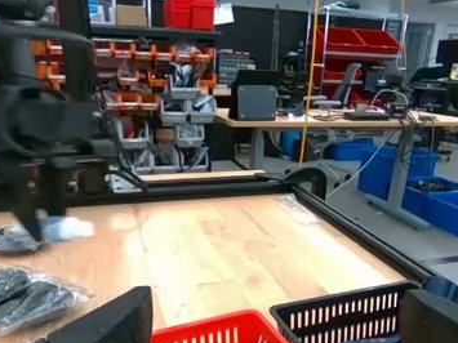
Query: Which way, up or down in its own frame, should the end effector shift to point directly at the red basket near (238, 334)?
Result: down
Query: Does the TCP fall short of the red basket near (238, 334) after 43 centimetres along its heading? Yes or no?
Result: no
